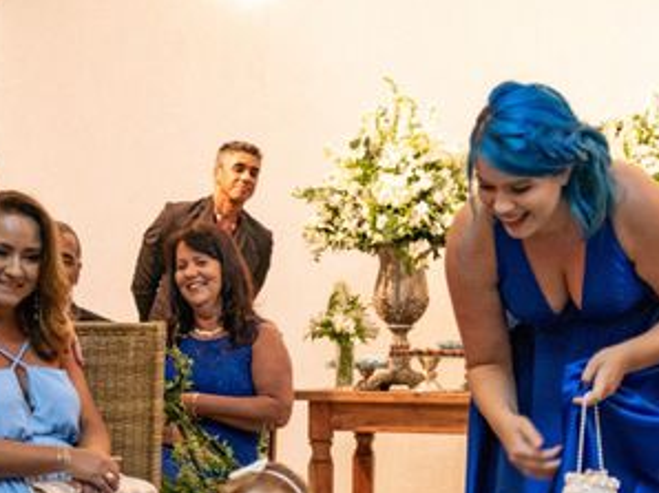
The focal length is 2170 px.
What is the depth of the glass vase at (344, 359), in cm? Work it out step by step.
Opposite edges: (344, 338), (345, 387)
Actual span ≈ 20.7 cm
Span in the image = √((345 - 344)² + (387 - 338)²) = 49 px
Distance from the camera = focal length × actual span / span in the image = 2170 × 20.7 / 49 = 916.7 cm
